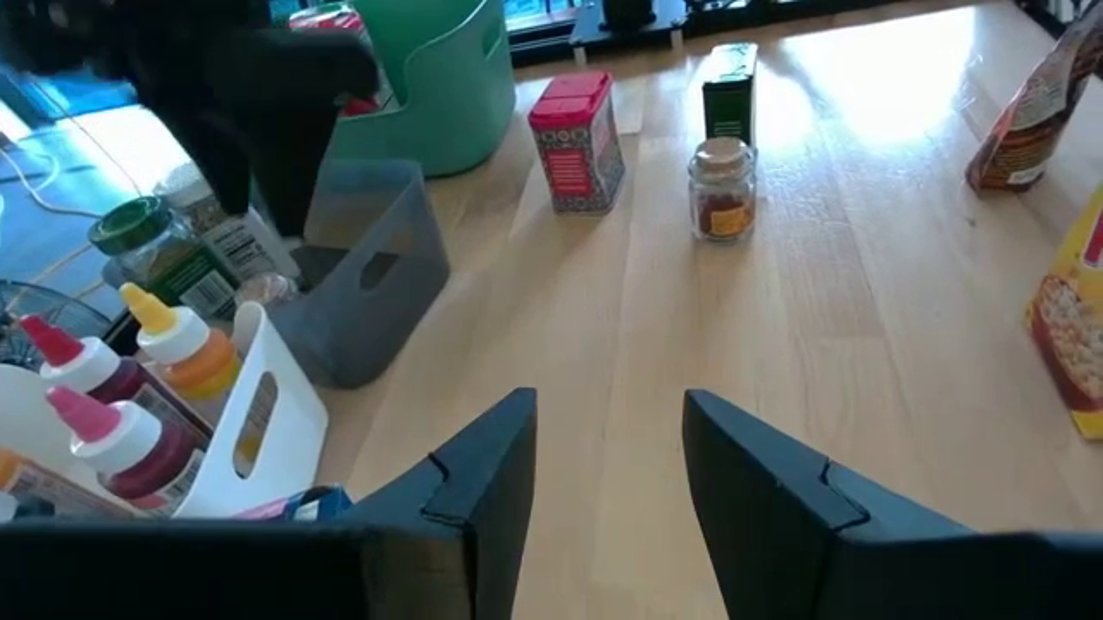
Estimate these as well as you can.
<question>How broad is the jar at (721, 164) in mm?</question>
<answer>38 mm.</answer>
<question>Which lies at the greater depth: the brown packet at (1021, 143) or the yellow cereal box at (1065, 307)?</question>
<answer>The brown packet.</answer>
<question>Need to know how long the jar at (721, 164) is before moving on. I need it in mm.</question>
<answer>64 mm.</answer>
<question>what is distance of the jar at (721, 164) to the camera
I need it in mm.</question>
<answer>330 mm.</answer>
